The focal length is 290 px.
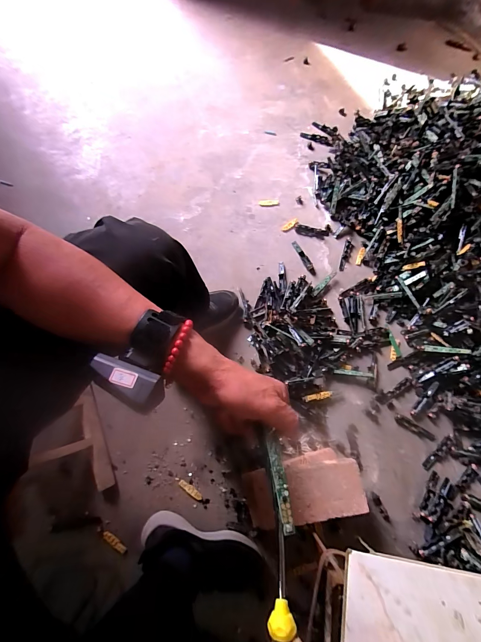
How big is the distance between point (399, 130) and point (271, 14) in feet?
2.318

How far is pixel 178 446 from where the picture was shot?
2.284ft

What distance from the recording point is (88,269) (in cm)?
27.3

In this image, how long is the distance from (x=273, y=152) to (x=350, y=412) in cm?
83.7

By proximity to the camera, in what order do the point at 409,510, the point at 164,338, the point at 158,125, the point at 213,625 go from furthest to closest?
the point at 158,125 → the point at 409,510 → the point at 213,625 → the point at 164,338

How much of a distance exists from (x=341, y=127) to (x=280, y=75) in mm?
315

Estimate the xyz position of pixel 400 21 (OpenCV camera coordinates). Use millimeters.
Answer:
(568, -1064, 1046)

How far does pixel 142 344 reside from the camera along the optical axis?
0.268 metres

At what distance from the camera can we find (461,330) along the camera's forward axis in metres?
0.721

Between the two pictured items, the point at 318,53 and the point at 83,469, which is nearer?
the point at 83,469

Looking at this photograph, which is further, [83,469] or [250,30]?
[250,30]

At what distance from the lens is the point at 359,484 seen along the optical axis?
60.5cm

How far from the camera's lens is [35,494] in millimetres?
648

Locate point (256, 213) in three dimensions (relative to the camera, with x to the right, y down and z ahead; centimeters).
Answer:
(4.8, -32.6, 89.8)

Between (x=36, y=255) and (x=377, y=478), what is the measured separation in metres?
0.786

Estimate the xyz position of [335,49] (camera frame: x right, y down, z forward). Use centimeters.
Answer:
(34.4, -98.2, 106.7)

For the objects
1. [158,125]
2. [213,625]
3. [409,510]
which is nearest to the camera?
[213,625]

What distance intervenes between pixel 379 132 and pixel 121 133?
2.721 feet

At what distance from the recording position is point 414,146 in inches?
32.18

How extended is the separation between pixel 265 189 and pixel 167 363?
0.805 metres

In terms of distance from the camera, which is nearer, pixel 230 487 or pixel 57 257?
pixel 57 257

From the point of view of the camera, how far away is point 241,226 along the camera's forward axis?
89.1 cm

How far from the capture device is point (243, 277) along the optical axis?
838 mm
